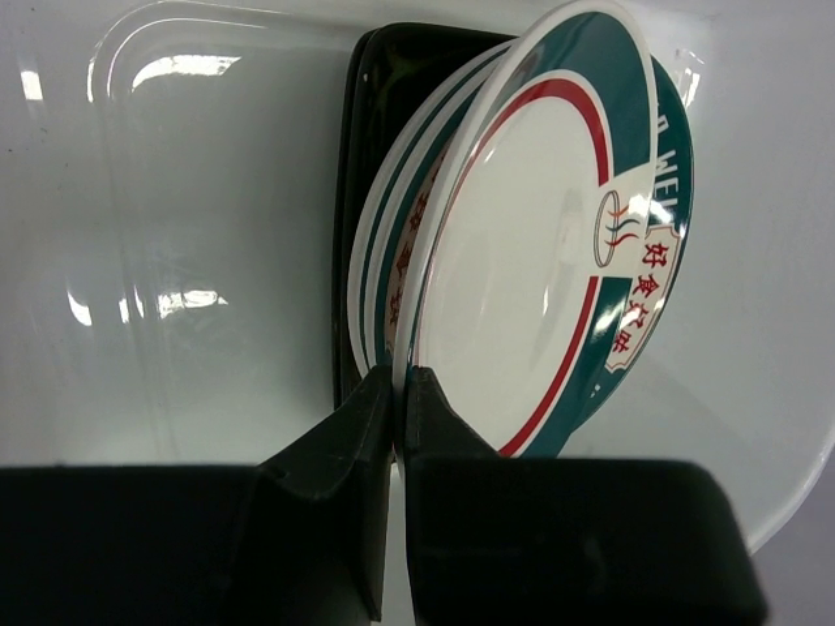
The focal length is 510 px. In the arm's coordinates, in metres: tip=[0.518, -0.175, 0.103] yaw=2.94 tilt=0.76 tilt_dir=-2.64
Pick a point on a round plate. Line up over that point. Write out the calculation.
Round plate: pixel (529, 244)
Going straight down, the gripper lands at: (288, 291)
Offset right in the picture ≈ 0.092 m
Offset up in the picture ≈ 0.015 m
Picture right, in the arm's axes = (cos(yaw), sin(yaw)) = (cos(2.94), sin(2.94)) = (-0.980, 0.200)
Picture up, in the arm's axes = (-sin(yaw), cos(yaw)) = (-0.200, -0.980)
Move = offset right · picture right + offset up · picture up = 0.092 · (-0.980, 0.200) + 0.015 · (-0.200, -0.980) = (-0.093, 0.004) m
New position = tip + move = (0.518, -0.175) + (-0.093, 0.004) = (0.425, -0.171) m
Distance to move = √((-0.093)² + 0.004²) = 0.093 m
Lined up before moving (within 0.02 m)? 0.093 ≥ 0.02, so no
